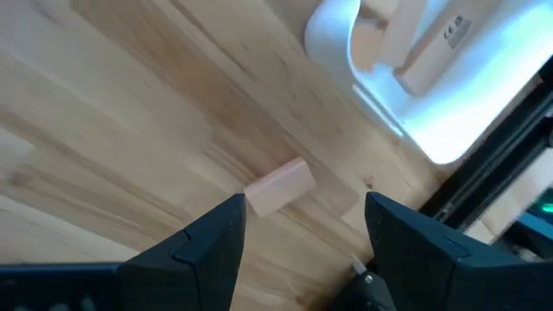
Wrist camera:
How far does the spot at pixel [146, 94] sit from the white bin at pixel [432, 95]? Roughly 24.1 cm.
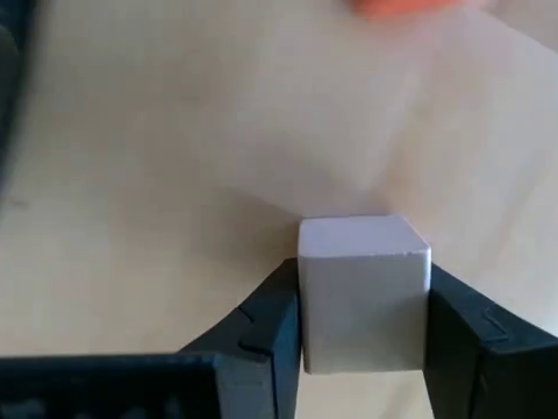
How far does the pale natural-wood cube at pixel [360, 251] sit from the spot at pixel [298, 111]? Roughly 4.1 cm.
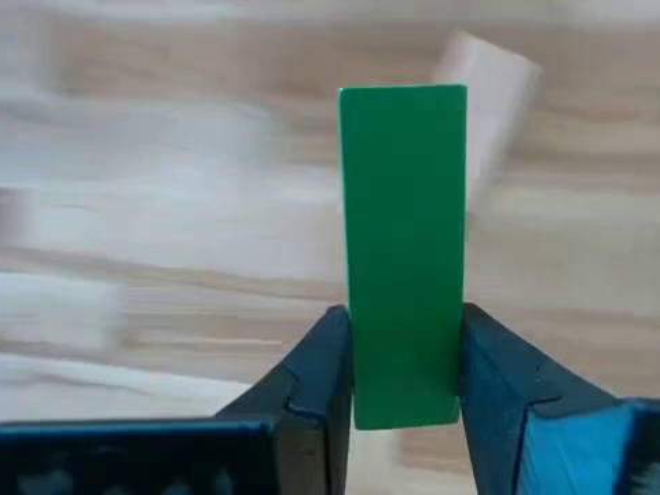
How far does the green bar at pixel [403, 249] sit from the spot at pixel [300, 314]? Roughly 12.4 cm.
